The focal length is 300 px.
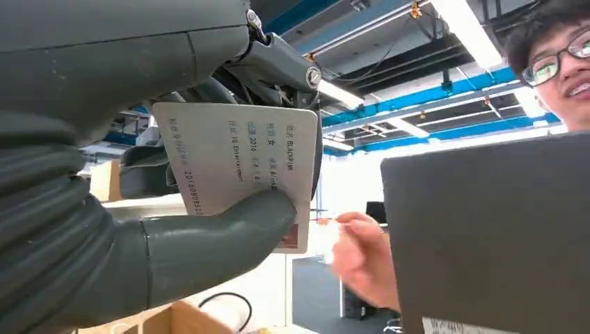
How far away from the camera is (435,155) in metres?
0.156

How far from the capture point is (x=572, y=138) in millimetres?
123

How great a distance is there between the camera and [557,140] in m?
0.126

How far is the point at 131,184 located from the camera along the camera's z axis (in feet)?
2.129
